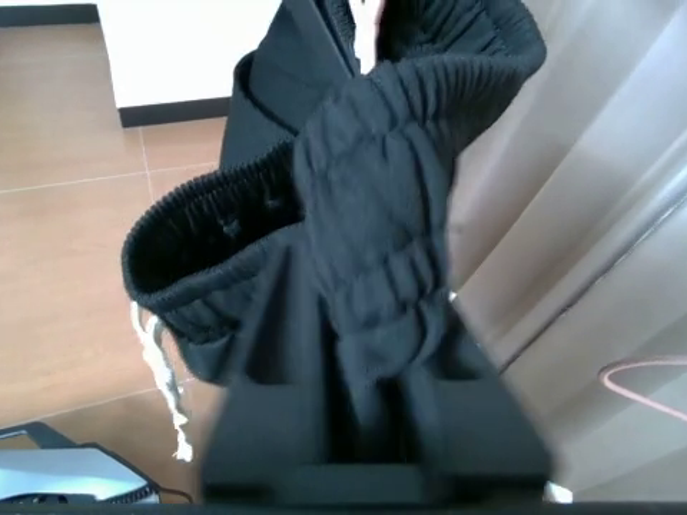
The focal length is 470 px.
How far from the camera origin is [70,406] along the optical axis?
1.12m

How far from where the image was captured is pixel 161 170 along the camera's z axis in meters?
1.68

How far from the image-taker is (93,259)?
1390mm

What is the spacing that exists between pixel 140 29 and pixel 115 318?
98.5 centimetres

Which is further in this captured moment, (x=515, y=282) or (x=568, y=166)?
(x=515, y=282)

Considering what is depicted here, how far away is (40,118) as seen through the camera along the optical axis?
1722mm

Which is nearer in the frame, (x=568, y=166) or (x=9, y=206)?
(x=568, y=166)

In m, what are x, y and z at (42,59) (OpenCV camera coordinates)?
(-1.358, -0.896, 1.950)

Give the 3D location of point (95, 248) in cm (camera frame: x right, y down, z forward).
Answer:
(-80.1, -2.9, 141.6)

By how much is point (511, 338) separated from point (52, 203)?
1.50 meters

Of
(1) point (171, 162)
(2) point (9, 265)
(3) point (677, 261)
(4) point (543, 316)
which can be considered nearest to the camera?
(3) point (677, 261)

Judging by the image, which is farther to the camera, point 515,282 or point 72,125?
point 72,125

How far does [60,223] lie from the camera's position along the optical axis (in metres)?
1.45

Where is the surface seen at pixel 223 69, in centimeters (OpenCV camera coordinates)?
(-46.9, -73.4, 175.6)

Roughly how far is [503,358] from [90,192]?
1.43m

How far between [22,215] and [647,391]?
69.65 inches

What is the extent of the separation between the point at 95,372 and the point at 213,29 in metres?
1.24

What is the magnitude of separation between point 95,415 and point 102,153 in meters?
1.01

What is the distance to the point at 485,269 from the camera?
1253 millimetres

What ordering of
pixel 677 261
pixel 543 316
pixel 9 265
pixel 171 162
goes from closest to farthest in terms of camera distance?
1. pixel 677 261
2. pixel 543 316
3. pixel 9 265
4. pixel 171 162

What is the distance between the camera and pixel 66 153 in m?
1.64

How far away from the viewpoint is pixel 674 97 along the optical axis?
0.73 m

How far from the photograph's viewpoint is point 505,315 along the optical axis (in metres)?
1.24
